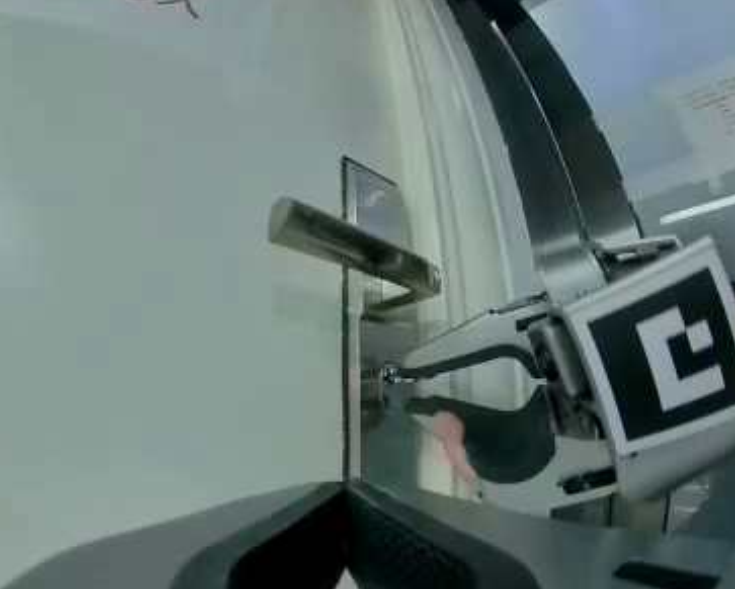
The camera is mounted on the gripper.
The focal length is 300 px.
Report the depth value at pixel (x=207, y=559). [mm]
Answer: 46 mm
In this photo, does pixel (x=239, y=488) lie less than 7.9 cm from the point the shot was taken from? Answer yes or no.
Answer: No
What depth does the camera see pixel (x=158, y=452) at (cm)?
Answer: 12.1 cm
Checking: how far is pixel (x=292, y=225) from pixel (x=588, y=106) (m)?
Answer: 0.808 m
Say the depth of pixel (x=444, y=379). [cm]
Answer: 25.5 cm
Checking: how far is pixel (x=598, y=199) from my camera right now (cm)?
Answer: 53.4 cm
